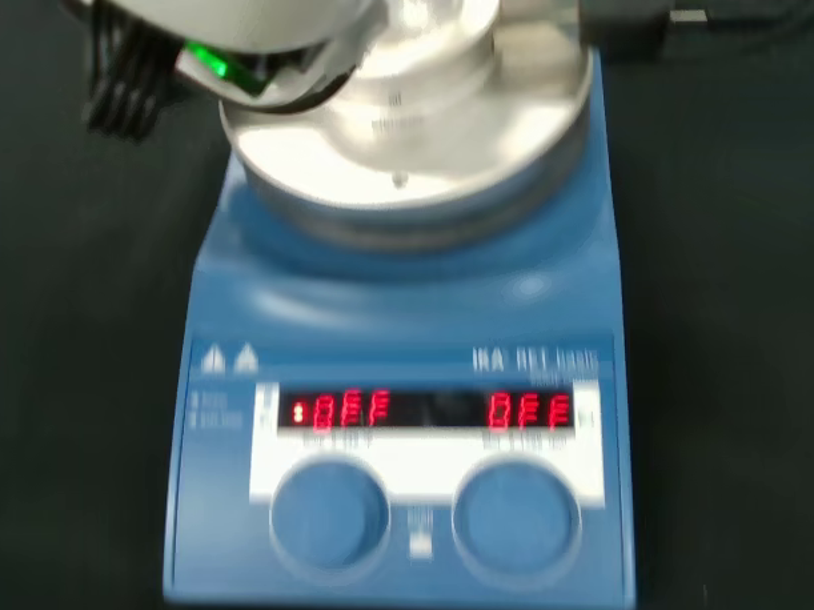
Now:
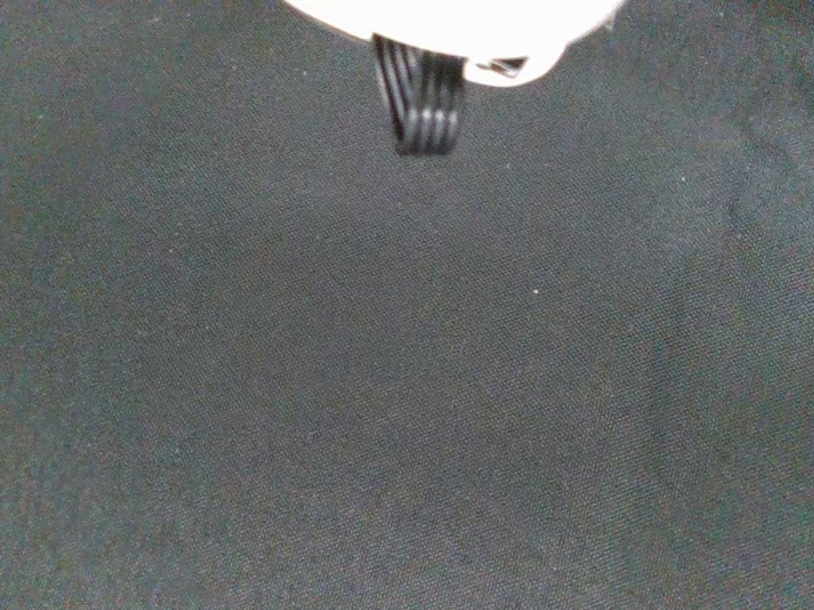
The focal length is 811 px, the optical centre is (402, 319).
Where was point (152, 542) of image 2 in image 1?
out of view
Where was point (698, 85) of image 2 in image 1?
out of view
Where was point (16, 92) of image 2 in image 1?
out of view
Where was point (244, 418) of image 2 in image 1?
out of view
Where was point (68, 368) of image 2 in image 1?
out of view
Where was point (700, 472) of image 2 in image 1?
out of view
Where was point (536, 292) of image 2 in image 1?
out of view
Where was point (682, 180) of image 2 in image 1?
out of view
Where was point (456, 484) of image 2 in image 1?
out of view
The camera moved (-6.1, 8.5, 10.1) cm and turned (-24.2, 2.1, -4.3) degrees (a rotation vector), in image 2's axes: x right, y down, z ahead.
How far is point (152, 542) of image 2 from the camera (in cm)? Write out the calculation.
Match in image 1: out of view, so can't triangulate
Depth by eye: about 18.5 cm
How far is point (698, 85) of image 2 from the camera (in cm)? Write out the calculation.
Match in image 1: out of view, so can't triangulate
Depth by eye: about 19.7 cm
